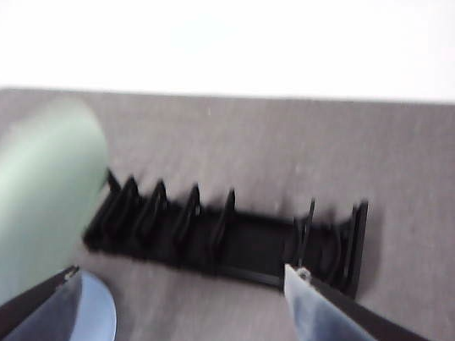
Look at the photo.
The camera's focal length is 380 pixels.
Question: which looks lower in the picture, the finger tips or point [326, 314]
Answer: point [326, 314]

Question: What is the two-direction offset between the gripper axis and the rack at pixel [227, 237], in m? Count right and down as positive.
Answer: [0.055, 0.184]

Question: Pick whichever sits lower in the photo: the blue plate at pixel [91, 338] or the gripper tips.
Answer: the blue plate at pixel [91, 338]

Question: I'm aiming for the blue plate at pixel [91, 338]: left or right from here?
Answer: left

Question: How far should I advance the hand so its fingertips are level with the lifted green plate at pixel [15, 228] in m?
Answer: 0.169

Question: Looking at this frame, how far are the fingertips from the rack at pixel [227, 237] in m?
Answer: 0.442

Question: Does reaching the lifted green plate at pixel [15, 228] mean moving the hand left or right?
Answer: left

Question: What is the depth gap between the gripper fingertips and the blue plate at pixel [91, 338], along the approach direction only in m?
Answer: 0.304

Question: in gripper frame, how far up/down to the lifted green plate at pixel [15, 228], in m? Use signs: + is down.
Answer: 0.061

